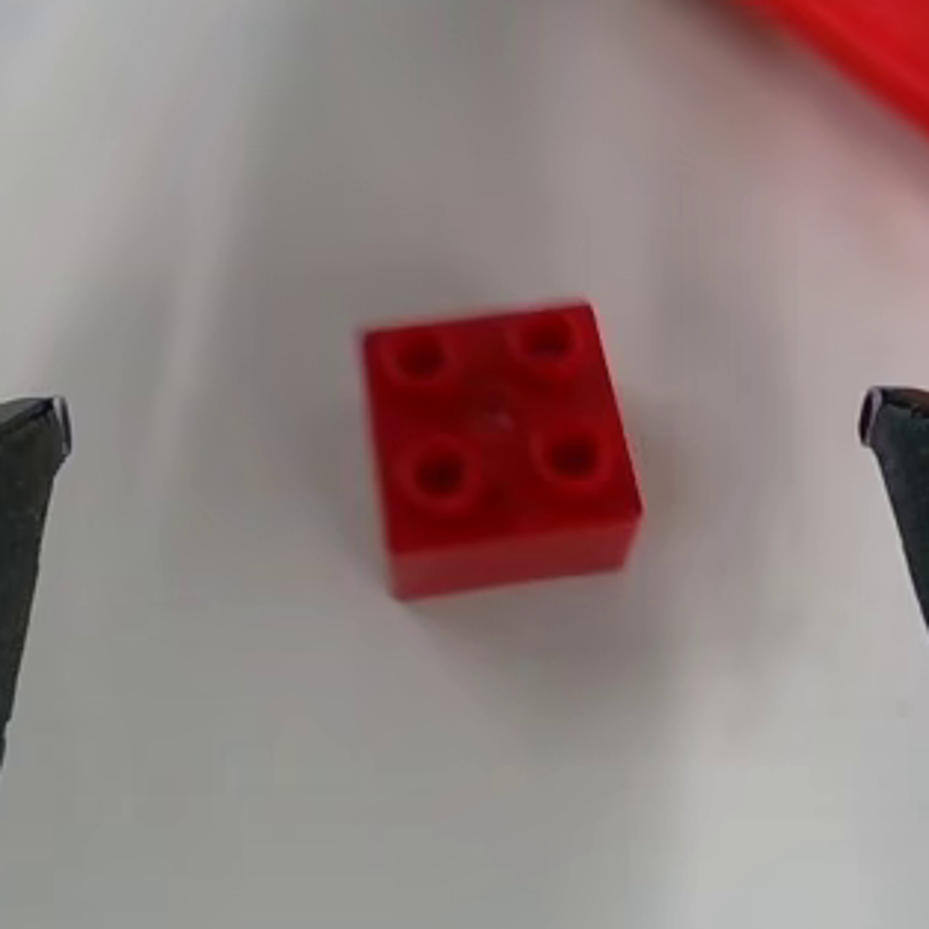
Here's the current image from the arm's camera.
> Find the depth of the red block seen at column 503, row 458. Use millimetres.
145
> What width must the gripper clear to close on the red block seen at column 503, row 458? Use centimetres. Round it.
3
